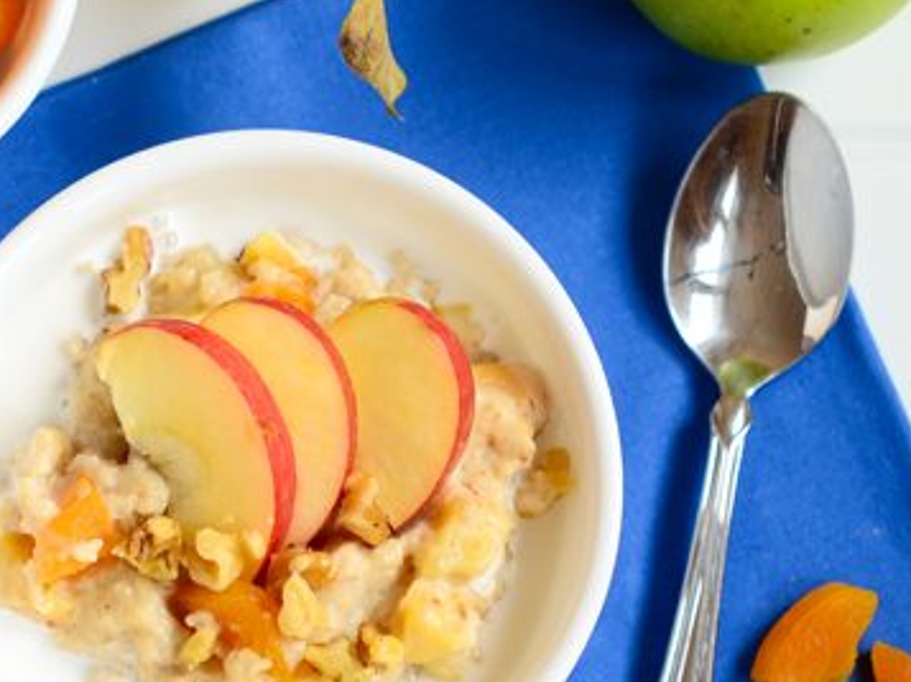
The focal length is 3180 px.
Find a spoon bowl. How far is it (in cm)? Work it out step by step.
Position in the image: (759, 241)
Endpoints: (736, 394), (782, 93)
Apparent span = √((782 - 736)² + (394 - 93)²) = 304 px
Real span ≈ 6.4 cm
Depth = focal length × real span / apparent span = 3180 × 6.4 / 304 = 66.9 cm
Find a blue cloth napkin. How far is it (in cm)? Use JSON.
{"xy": [486, 123], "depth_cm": 67.8}
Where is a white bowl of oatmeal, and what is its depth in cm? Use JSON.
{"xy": [141, 598], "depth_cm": 61.4}
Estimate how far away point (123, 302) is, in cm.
64.0
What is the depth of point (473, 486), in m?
0.627
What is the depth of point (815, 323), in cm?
67.1
